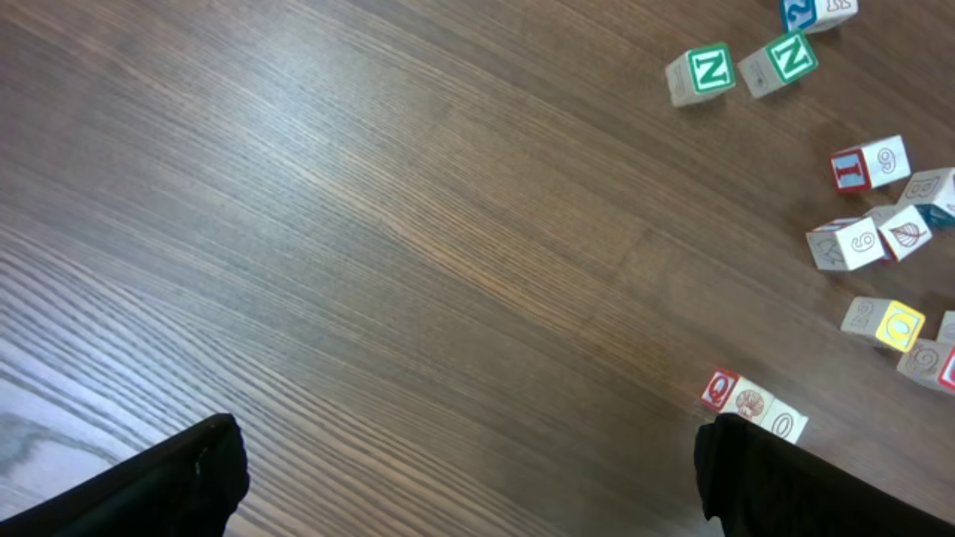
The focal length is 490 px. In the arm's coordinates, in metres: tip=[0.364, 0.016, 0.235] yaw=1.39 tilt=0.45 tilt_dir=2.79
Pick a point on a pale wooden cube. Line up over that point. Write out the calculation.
Pale wooden cube: at (884, 321)
Where the gripper would land: (447, 312)
Gap right in the picture ≈ 0.307 m
Gap up in the picture ≈ -0.003 m
Picture right, in the arm's axes = (cos(yaw), sin(yaw)) = (cos(1.39), sin(1.39)) = (0.180, 0.984)
Picture up, in the arm's axes = (-sin(yaw), cos(yaw)) = (-0.984, 0.180)
Move = gap right × picture right + gap up × picture up = 0.307 × (0.180, 0.984) + (-0.003) × (-0.984, 0.180) = (0.058, 0.302) m
New position = tip + move = (0.364, 0.016) + (0.058, 0.302) = (0.422, 0.318) m
Length of the move = √(0.058² + 0.302²) = 0.308 m
Lined up before moving (within 0.02 m)? 0.308 ≥ 0.02, so no
